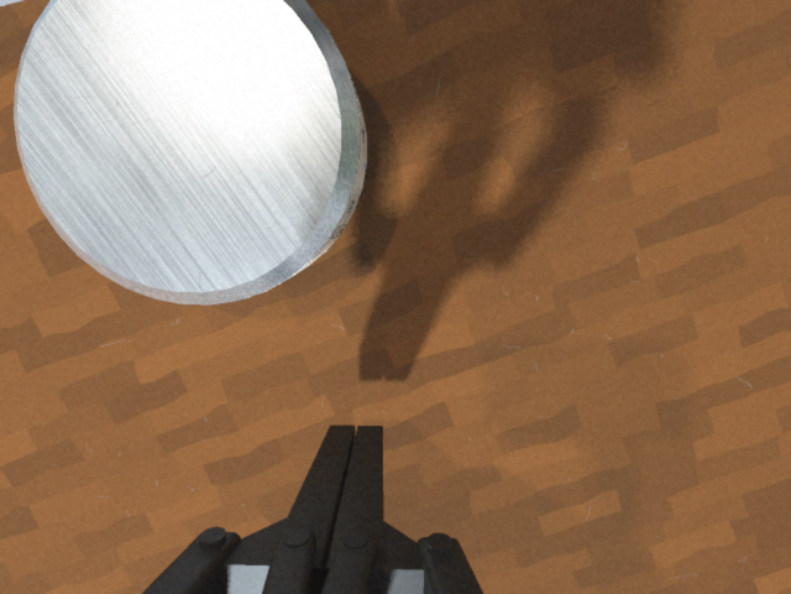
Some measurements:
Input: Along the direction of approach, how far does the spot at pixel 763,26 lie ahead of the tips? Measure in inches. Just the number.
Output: 0.9
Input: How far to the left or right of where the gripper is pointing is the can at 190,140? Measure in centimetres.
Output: left by 3.7
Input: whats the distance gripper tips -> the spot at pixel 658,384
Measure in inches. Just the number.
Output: 4.0
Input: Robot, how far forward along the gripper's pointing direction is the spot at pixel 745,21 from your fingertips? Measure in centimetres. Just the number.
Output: 2.2
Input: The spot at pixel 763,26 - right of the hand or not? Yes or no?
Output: Yes.
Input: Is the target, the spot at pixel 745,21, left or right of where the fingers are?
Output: right
